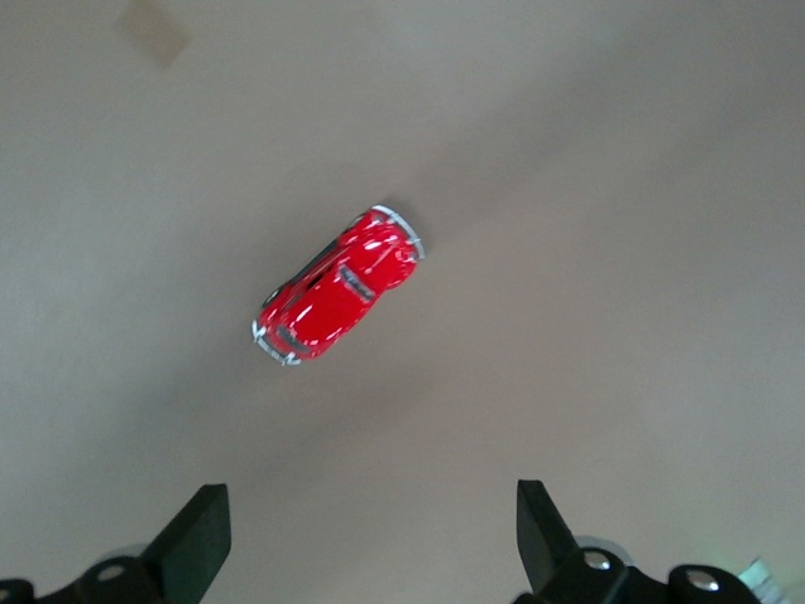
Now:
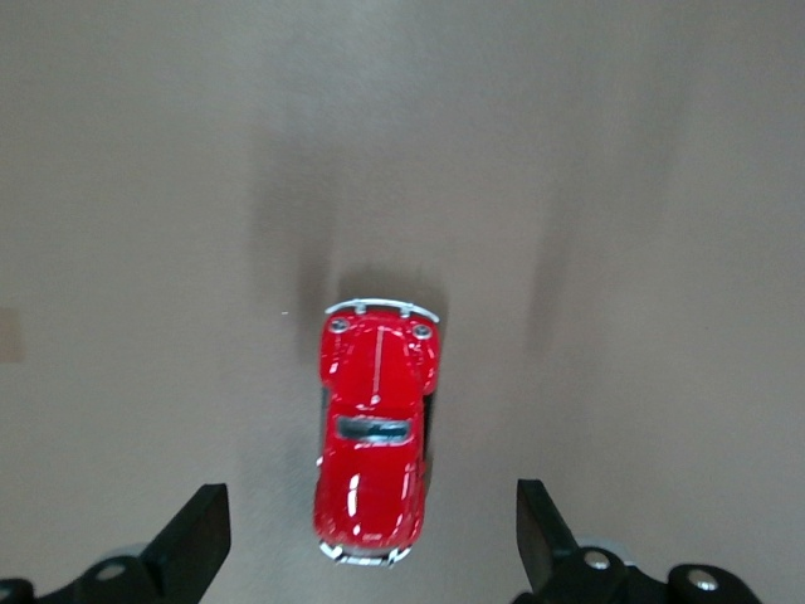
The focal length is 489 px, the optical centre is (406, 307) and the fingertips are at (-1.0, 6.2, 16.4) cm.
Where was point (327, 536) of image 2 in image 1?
[264, 317]
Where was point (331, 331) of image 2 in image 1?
[370, 219]
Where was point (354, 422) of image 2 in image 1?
[349, 273]
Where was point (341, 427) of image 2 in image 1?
[341, 271]
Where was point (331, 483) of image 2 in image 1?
[301, 294]
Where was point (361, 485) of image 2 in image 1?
[320, 306]
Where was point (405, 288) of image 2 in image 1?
[418, 226]
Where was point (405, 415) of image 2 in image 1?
[379, 287]
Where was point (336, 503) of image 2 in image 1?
[296, 307]
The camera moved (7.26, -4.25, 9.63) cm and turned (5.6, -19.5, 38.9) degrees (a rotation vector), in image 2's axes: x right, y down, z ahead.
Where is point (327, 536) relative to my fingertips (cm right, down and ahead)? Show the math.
Same point in image 1: (264, 317)
Lens distortion: small
Corrected for the turn = (264, 317) rotated by (-5.6, 19.5, -38.9) degrees = (474, 392)
Disparity in x = 474 - 327 = 147 px
Pixels from centre = 474 - 406 = 68 px
Depth = (focal length * move right - pixels from centre * move ahead) / disparity = (489 * 7.26 - 68 * 9.63) / 147 = (3550.14 - 654.84) / 147 = 2895.3 / 147 = 19.7 cm
Right of the camera = (x - centre x) * depth / focal length = (327 - 406) * 19.7 / 489 = -3.2 cm
Down from the camera = (y - centre y) * depth / focal length = (536 - 307) * 19.7 / 489 = 9.2 cm
Offset = (right, down, depth) - fingertips = (-3.2, 9.2, 19.7) - (-1.0, 6.2, 16.4) = (-2.2, 3.0, 3.3) cm
If I closed now, would that point be between the fingertips? no
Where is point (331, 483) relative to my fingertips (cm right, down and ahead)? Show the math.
Same point in image 1: (301, 294)
Lens distortion: small
Corrected for the turn = (301, 294) rotated by (-5.6, 19.5, -38.9) degrees = (488, 352)
Disparity in x = 488 - 331 = 157 px
Pixels from centre = 488 - 406 = 82 px
Depth = (focal length * move right - pixels from centre * move ahead) / disparity = (489 * 7.26 - 82 * 9.63) / 157 = (3550.14 - 789.66) / 157 = 2760.48 / 157 = 17.6 cm
Right of the camera = (x - centre x) * depth / focal length = (331 - 406) * 17.6 / 489 = -2.7 cm
Down from the camera = (y - centre y) * depth / focal length = (483 - 307) * 17.6 / 489 = 6.3 cm
Offset = (right, down, depth) - fingertips = (-2.7, 6.3, 17.6) - (-1.0, 6.2, 16.4) = (-1.7, 0.1, 1.2) cm
If I closed now, would that point be between the fingertips? maybe
